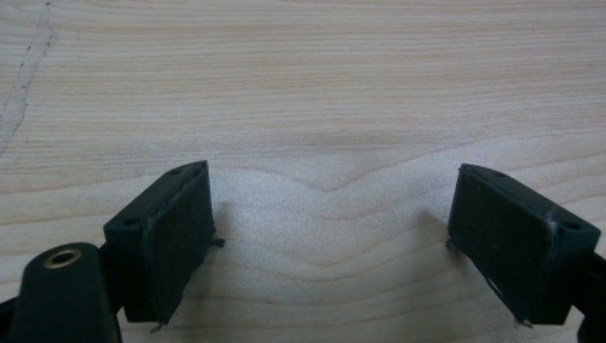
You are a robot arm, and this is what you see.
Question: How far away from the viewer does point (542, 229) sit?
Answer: 2.4 inches

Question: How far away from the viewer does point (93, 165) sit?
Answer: 4.2 inches

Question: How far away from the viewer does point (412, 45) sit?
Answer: 5.4 inches

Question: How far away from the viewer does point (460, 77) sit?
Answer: 5.1 inches

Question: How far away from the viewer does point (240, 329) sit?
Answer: 3.4 inches

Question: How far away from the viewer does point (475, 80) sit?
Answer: 5.0 inches

